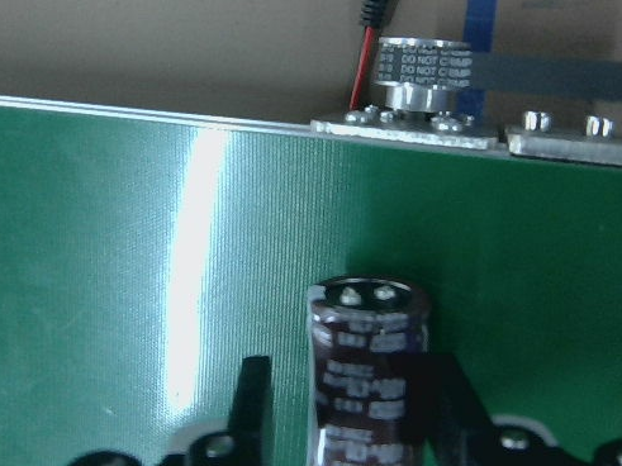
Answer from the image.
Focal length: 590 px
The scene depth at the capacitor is 5.3in.
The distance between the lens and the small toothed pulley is 6.7in.
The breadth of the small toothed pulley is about 1.1in.
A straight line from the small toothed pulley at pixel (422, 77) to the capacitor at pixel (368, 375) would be 3.3in long.
